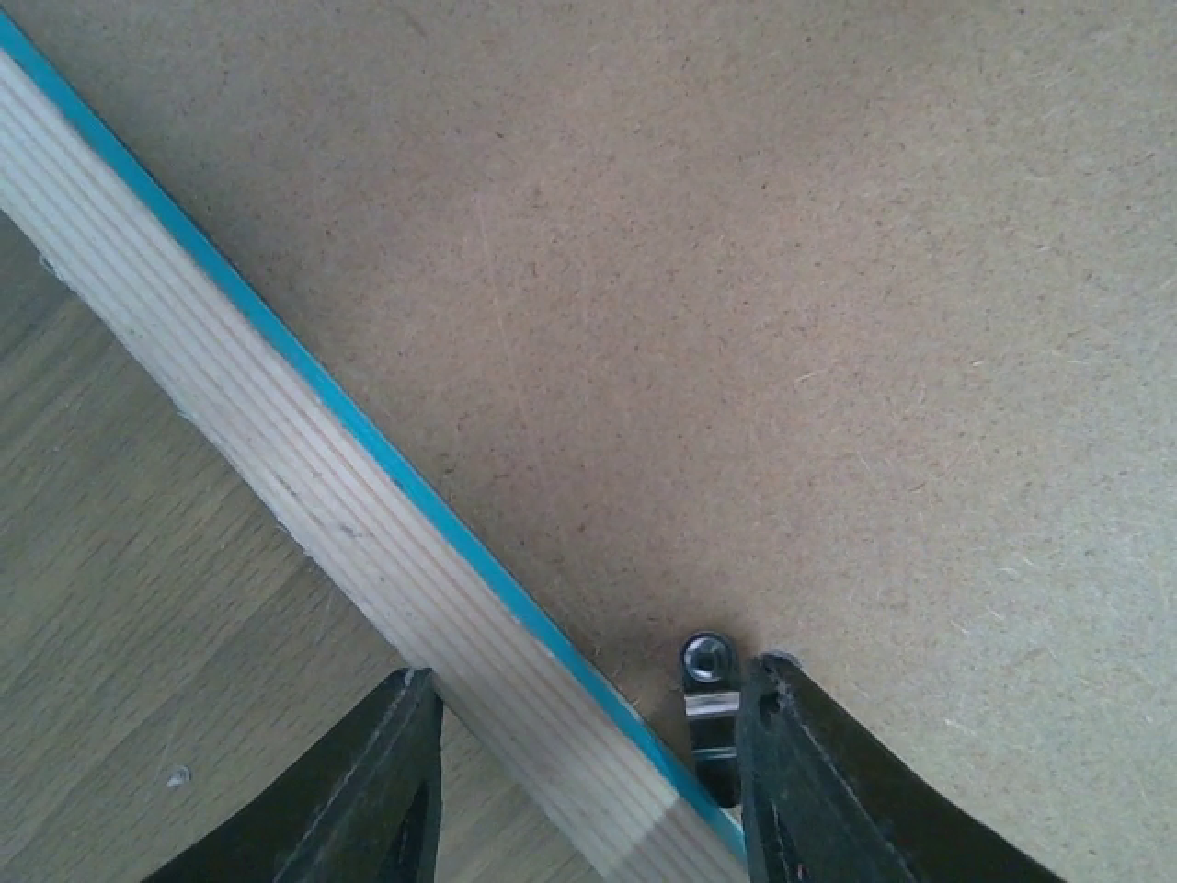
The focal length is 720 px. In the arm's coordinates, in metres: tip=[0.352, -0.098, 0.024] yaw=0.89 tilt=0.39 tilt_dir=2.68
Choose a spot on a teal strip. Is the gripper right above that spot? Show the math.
Teal strip: pixel (92, 129)
Spot straight below the gripper: (591, 708)
Offset right in the picture ≈ -0.067 m
Offset up in the picture ≈ 0.078 m
Picture right, in the arm's axes = (cos(yaw), sin(yaw)) = (cos(0.89), sin(0.89)) = (0.629, 0.777)
Picture up, in the arm's axes = (-sin(yaw), cos(yaw)) = (-0.777, 0.629)
Move = offset right × picture right + offset up × picture up = -0.067 × (0.629, 0.777) + 0.078 × (-0.777, 0.629) = (-0.103, -0.003) m
Target = tip + move = (0.352, -0.098) + (-0.103, -0.003) = (0.249, -0.101) m
Length of the move = √((-0.103)² + (-0.003)²) = 0.103 m
Lined up (within 0.02 m)? 0.103 ≥ 0.02, so no
